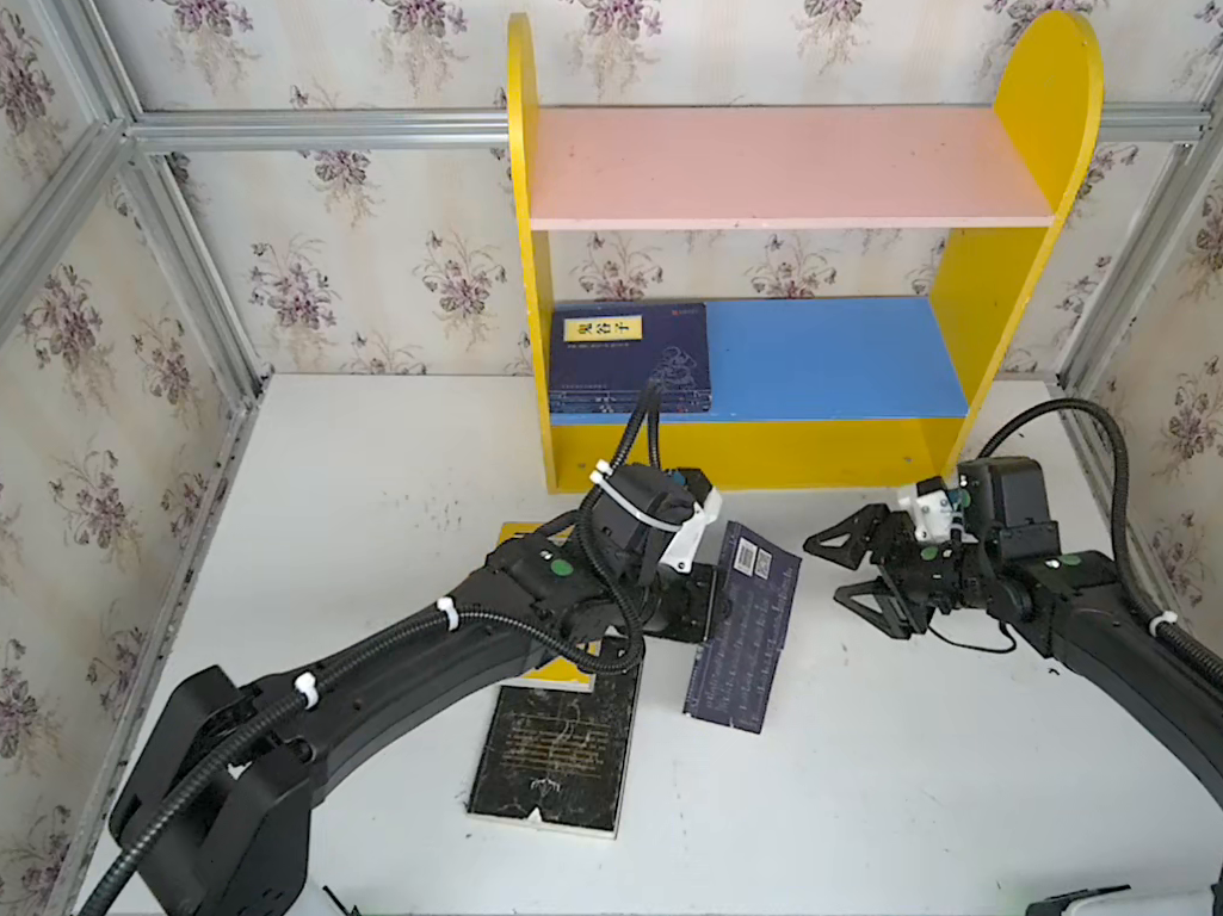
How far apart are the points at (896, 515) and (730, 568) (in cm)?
15.8
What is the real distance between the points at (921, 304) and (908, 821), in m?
0.643
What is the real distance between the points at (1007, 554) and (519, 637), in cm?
38.9
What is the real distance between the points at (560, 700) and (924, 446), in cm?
59.0
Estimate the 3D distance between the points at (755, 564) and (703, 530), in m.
0.119
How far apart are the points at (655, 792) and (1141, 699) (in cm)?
47.0
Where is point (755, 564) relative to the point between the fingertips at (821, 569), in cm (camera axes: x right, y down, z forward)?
-6.6, -0.6, -1.0
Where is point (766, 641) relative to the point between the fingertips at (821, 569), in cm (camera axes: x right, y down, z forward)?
-5.2, 7.3, 1.3
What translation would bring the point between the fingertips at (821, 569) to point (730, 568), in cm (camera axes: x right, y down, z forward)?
-9.4, -0.6, -4.2
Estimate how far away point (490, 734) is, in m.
0.885
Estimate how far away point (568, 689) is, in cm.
90.8
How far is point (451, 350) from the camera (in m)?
1.242
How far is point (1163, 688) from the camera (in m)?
0.525
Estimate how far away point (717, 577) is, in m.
0.718
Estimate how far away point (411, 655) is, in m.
0.504
